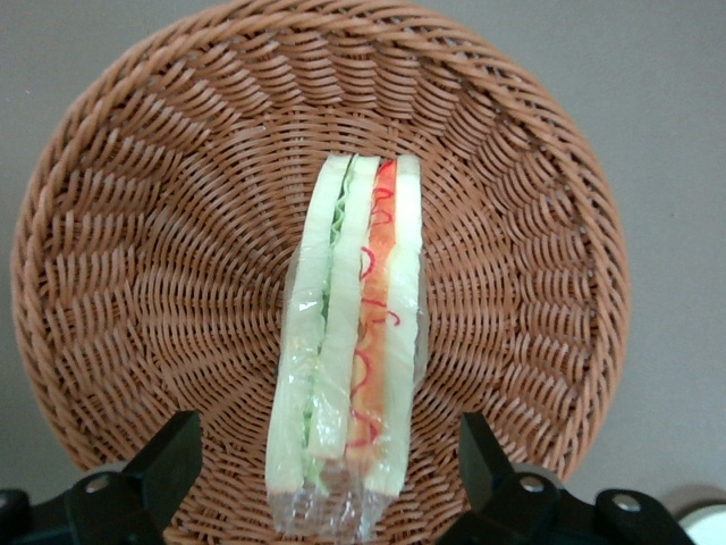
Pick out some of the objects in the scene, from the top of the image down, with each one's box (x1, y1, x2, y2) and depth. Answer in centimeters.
- brown wicker basket: [12, 0, 628, 543], 24.4 cm
- wrapped sandwich: [265, 156, 428, 540], 15.5 cm

